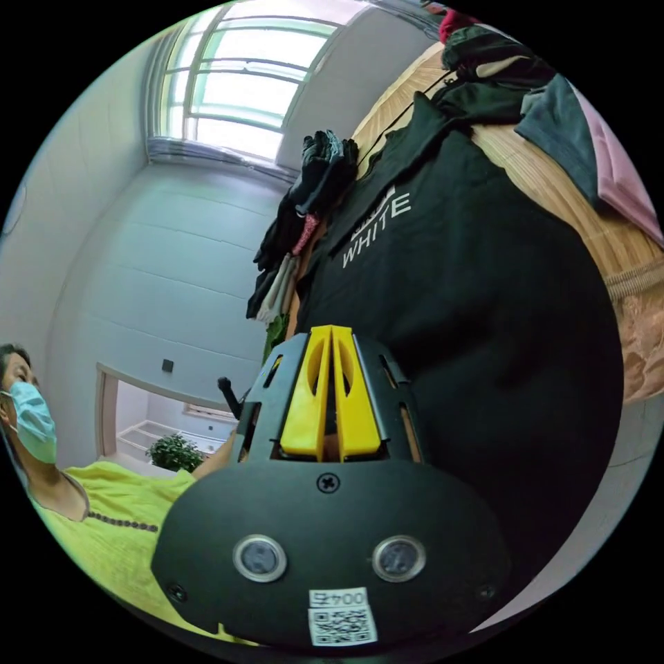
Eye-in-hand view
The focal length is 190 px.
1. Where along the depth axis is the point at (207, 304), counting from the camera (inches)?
Roughly 81.2 inches from the viewpoint.
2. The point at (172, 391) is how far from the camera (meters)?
1.751 meters or so.
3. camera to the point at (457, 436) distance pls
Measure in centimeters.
I'd say 14.4 centimeters.
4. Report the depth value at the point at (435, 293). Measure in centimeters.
About 20.8 centimeters.
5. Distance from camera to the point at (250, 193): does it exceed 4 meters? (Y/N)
N
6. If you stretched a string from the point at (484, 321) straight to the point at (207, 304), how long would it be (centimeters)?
The distance is about 257.6 centimeters.
